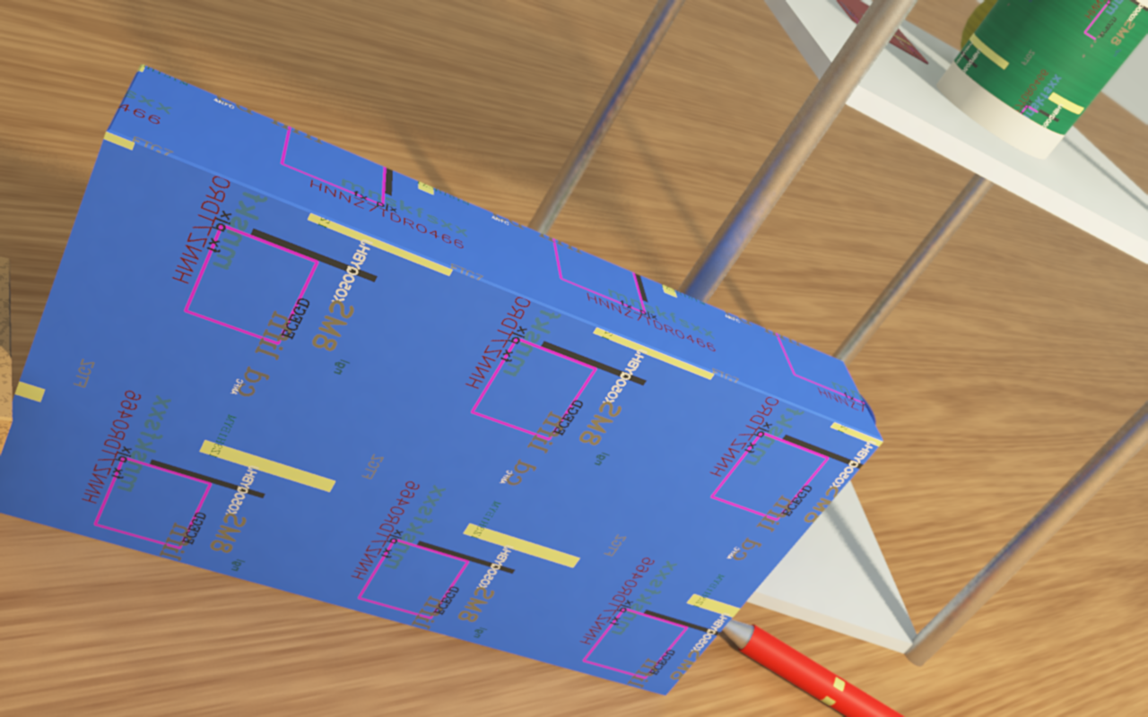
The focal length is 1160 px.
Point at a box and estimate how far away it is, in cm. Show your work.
Pixel: (410, 402)
Edges: (54, 281), (762, 581)
Apparent size = √((762 − 54)² + (581 − 281)²) = 769 px
Physical size ≈ 33.1 cm
Distance = focal length × physical size / apparent size = 1160 × 33.1 / 769 = 49.9 cm
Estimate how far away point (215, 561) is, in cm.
50.1
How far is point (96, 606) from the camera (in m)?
0.46
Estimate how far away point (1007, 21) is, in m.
0.57
